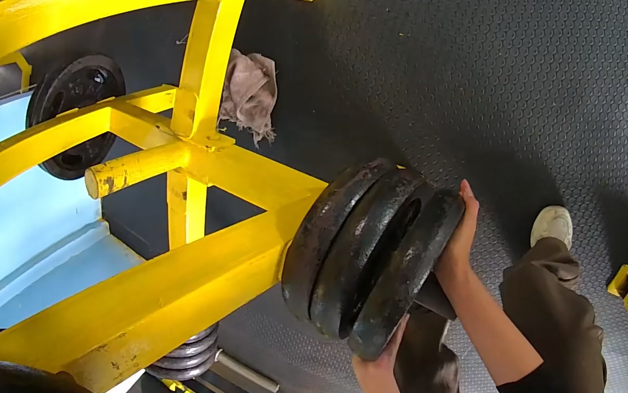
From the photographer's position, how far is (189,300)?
0.846 ft

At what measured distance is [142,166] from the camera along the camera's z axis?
0.48 meters

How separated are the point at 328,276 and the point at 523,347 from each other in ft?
0.75

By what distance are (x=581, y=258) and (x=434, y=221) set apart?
627 millimetres

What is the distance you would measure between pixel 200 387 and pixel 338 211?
1615mm

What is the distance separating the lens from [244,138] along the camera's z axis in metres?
0.86

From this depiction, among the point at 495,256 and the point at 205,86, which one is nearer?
the point at 205,86

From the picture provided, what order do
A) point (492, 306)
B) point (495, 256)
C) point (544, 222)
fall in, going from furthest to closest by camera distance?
point (495, 256)
point (544, 222)
point (492, 306)

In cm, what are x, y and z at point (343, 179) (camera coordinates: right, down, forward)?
(3.2, -1.9, 35.6)

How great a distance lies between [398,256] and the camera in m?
0.29

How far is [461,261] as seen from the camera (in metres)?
0.33

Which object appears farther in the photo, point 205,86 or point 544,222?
point 544,222

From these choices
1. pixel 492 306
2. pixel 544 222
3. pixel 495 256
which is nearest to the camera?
pixel 492 306

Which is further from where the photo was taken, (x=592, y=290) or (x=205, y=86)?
(x=592, y=290)

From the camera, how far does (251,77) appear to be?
0.77 meters

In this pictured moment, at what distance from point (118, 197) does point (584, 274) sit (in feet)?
6.61

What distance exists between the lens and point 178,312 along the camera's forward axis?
247mm

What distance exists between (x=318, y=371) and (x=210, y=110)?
990mm

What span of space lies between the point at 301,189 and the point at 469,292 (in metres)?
0.28

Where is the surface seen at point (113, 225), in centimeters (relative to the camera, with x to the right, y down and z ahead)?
(-107.1, 12.6, 145.3)

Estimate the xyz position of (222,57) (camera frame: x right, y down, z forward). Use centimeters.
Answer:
(-17.1, -24.3, 52.1)

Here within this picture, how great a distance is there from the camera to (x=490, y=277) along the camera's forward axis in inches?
27.90

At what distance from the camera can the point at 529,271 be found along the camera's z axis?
0.48 m
